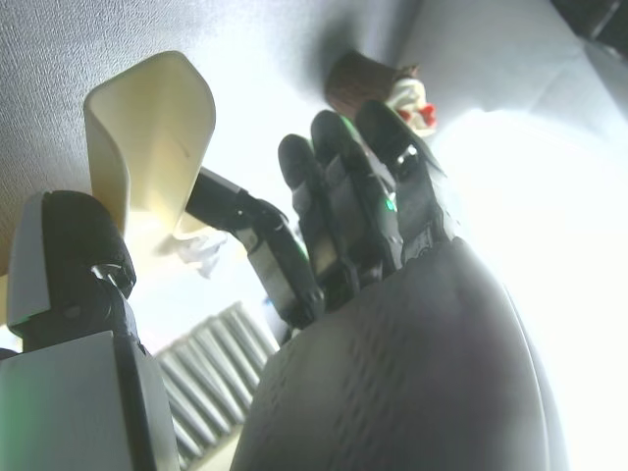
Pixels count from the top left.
What is the distance between the camera and point (550,122)? In inches, please.
9.9in.
What is the distance between the camera and point (89,26)? In inches, please.
4.3in.
What is the distance between the camera and point (136,23)? In inches, please.
4.7in.
What is the distance between the camera and point (302,25)? In inches, please.
7.3in.
